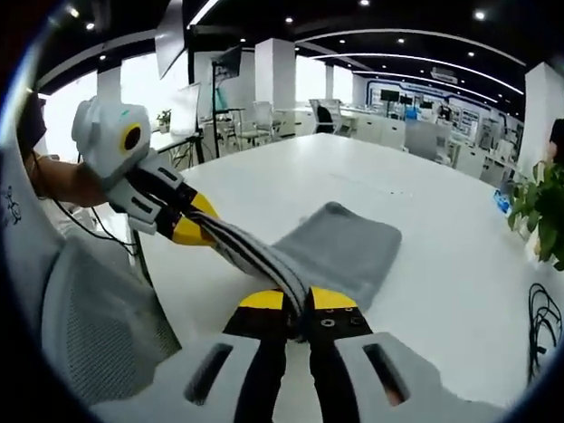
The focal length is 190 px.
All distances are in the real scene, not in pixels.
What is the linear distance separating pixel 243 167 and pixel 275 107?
395.0cm

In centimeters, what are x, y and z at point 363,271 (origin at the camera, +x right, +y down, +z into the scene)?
(12.3, 9.3, 26.4)

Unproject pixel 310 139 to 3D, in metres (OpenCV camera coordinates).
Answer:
(0.163, -0.426, 1.062)

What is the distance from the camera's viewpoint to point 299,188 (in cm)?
52.0

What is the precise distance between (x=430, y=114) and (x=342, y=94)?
4.215 meters

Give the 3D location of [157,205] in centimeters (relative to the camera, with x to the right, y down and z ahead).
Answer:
(-12.4, -0.5, 16.1)

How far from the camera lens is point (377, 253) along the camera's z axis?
0.289 metres

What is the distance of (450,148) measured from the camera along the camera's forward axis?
1.634 m

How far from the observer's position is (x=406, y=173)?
612 millimetres

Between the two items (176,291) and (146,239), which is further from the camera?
(146,239)

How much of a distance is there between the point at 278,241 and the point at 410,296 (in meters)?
0.245

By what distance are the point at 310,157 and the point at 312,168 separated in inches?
5.03

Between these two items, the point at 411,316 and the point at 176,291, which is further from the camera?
the point at 176,291

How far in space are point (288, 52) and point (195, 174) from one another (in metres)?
4.642

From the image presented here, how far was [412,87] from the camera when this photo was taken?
449.1cm

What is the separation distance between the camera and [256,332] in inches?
2.49

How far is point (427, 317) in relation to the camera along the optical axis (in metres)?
0.183

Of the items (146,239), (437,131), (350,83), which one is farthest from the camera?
(350,83)

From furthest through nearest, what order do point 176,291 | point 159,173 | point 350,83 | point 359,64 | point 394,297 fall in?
1. point 350,83
2. point 359,64
3. point 176,291
4. point 394,297
5. point 159,173

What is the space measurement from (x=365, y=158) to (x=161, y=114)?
125.26 inches

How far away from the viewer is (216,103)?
5.593 feet

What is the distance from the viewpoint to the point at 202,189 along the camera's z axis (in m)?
0.546

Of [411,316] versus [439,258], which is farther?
[439,258]
